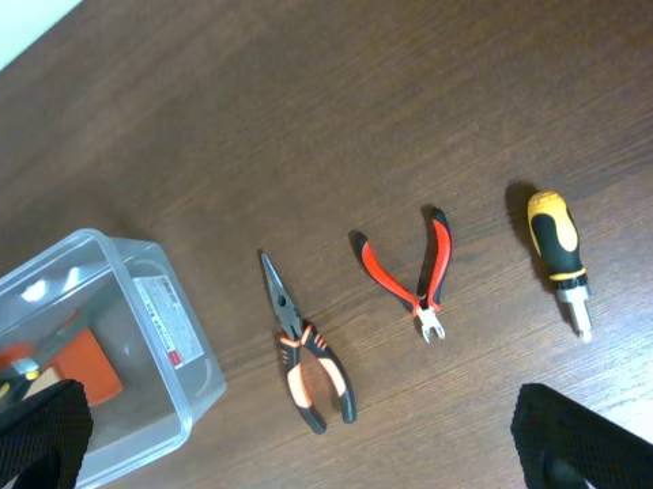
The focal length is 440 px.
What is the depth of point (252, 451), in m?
0.415
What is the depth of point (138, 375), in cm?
44.2
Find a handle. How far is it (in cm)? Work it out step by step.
Location: (551, 226)
Edge pixels: (540, 192), (569, 279)
Apparent size = sqrt((569 - 540)^2 + (279 - 192)^2) = 92 px
Actual size: about 6.9 cm
Depth = focal length * actual size / apparent size = 440 * 6.9 / 92 = 33.0 cm
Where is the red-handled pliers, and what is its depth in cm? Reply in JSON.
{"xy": [421, 306], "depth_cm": 36.8}
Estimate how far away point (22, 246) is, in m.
0.479
